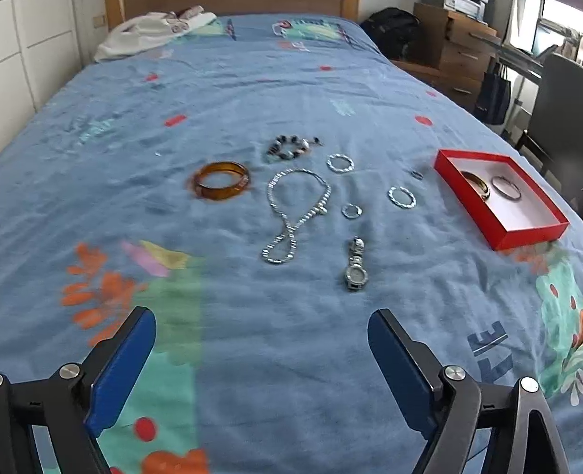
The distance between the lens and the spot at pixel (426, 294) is 28.9 cm.
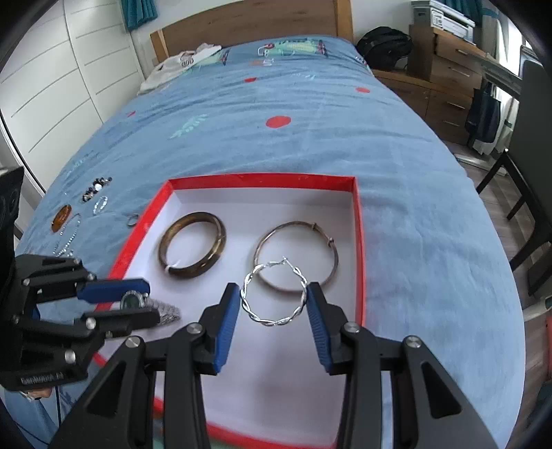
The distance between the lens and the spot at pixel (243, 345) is 14.0 cm.
